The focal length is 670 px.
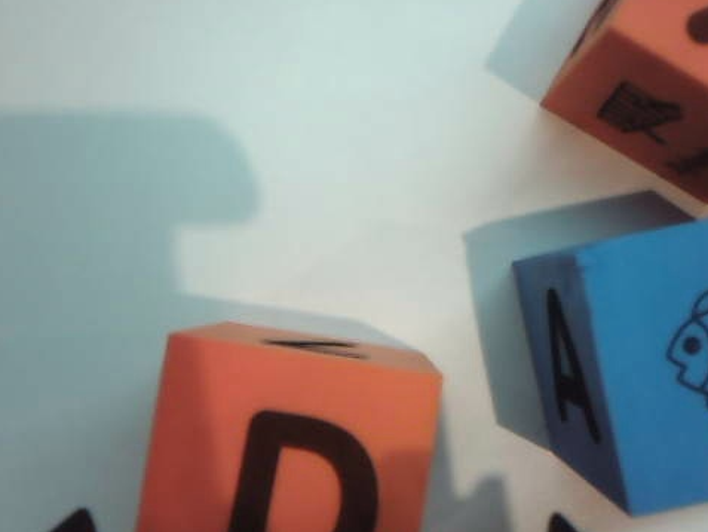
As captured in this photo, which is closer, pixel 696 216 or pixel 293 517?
pixel 293 517

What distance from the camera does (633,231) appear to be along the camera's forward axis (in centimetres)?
17.1

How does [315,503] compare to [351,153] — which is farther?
[351,153]

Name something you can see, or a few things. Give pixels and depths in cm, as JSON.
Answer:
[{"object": "blue Fish block", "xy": [683, 357], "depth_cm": 11.9}]

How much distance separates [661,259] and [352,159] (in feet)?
0.266

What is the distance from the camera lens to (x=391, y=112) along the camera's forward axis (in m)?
0.173

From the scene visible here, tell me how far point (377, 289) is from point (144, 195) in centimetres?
6.3

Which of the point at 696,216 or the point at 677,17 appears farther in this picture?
the point at 696,216

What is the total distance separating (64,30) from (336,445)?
130mm

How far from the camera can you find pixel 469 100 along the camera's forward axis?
0.173 m

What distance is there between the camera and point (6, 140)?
174 millimetres

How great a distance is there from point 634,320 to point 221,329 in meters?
0.081

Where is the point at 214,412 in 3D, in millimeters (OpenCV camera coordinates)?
(-23, 24, 111)

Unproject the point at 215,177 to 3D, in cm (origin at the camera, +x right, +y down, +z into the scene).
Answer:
(-3.5, -2.2, 17.3)

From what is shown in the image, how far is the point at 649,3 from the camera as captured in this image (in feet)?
0.400

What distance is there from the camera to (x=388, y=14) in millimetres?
174

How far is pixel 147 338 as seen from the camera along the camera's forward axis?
0.171 metres

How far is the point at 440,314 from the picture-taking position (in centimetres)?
17.1
